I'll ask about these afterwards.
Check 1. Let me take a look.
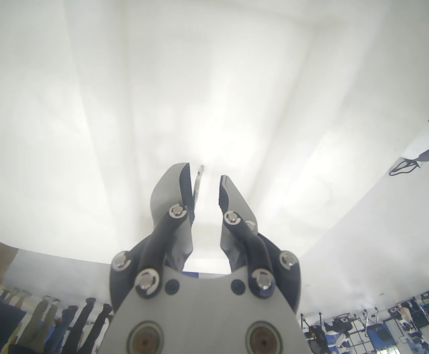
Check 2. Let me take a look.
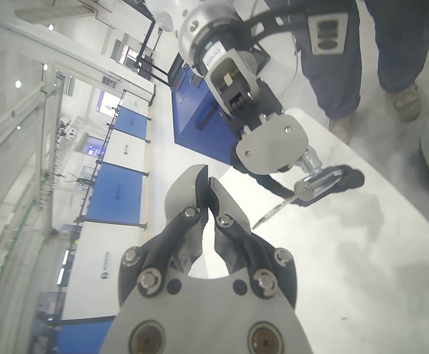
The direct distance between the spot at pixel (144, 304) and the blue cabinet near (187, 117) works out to 766 millimetres.
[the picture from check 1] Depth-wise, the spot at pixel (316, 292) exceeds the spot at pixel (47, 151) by 2470 millimetres.
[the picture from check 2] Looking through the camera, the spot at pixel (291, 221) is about 414 millimetres away.
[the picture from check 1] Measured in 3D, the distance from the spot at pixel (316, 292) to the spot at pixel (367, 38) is 3723 millimetres.
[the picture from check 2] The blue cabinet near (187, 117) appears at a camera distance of 746 millimetres.
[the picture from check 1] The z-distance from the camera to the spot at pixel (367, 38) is 103 millimetres.
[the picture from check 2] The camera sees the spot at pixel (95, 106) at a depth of 5613 millimetres.
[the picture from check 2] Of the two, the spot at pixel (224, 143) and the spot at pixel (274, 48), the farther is the spot at pixel (274, 48).
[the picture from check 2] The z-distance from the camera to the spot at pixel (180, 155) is 2819 millimetres.
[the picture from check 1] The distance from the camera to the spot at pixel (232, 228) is 84 millimetres.
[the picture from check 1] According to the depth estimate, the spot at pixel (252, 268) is 65 millimetres from the camera.
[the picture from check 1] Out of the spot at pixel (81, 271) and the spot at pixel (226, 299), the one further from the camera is the spot at pixel (81, 271).
